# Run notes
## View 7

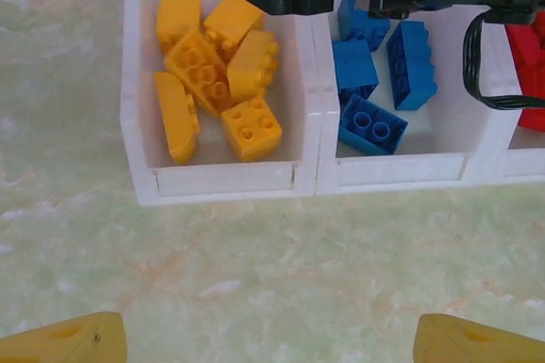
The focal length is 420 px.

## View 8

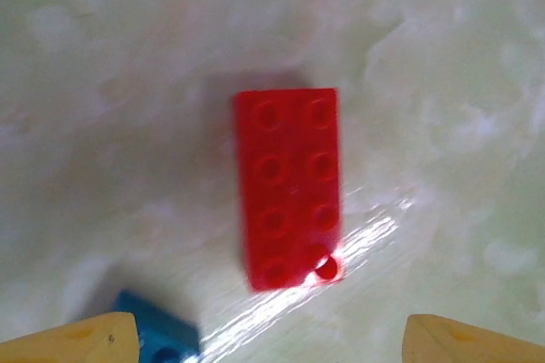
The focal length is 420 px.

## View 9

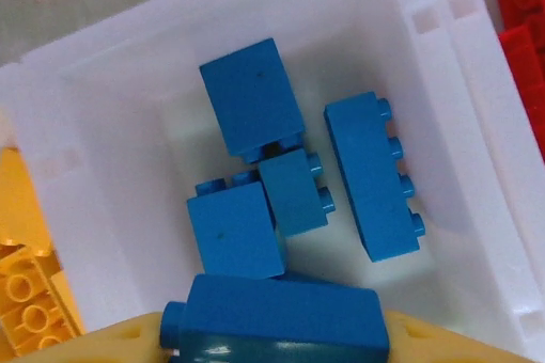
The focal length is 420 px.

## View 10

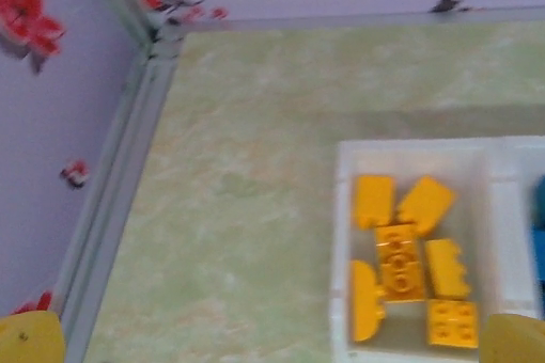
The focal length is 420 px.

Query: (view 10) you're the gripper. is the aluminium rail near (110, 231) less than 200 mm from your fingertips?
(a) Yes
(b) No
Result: (b)
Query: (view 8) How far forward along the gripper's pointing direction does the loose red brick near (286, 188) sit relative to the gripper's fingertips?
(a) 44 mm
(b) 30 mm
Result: (a)
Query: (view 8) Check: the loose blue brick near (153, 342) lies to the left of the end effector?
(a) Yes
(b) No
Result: (a)
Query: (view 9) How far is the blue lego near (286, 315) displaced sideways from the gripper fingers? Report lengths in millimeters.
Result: right 3 mm
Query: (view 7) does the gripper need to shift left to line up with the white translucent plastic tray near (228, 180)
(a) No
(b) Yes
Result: (b)
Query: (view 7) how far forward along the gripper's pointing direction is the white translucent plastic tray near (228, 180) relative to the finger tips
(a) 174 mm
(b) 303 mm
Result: (a)
